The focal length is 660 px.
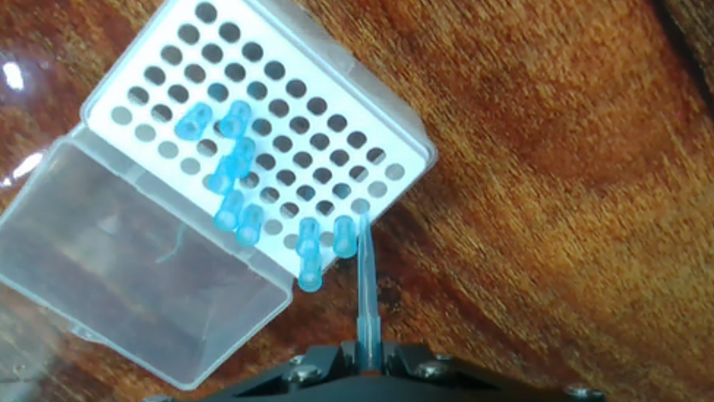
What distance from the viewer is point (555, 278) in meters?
0.359

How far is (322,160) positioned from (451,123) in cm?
8.3

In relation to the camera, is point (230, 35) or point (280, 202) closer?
point (230, 35)

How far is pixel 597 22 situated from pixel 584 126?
5.1cm

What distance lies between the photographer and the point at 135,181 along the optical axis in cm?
27.6

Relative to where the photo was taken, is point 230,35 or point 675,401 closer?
point 230,35

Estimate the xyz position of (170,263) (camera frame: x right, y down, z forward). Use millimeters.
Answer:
(-95, 32, 344)

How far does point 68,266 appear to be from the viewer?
0.339 meters

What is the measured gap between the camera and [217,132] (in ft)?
0.848

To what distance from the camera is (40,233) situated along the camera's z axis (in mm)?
332

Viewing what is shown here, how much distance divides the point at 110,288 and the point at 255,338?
0.265ft

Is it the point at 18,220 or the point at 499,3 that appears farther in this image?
the point at 18,220

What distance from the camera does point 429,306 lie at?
0.365 m

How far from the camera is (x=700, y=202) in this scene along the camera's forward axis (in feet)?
1.116

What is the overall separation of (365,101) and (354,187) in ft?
0.120

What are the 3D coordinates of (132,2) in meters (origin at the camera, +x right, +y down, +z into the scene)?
(-0.098, -0.087, 0.290)

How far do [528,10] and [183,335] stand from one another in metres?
0.239

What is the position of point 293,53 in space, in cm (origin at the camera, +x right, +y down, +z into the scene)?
(-2.4, -5.5, 24.5)

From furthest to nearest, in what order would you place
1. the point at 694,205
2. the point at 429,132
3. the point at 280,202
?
1. the point at 694,205
2. the point at 429,132
3. the point at 280,202

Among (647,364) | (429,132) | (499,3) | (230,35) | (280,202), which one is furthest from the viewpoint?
(647,364)

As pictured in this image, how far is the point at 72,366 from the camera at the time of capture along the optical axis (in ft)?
1.234

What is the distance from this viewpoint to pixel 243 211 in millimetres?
265

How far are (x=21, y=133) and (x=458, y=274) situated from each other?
0.745 feet
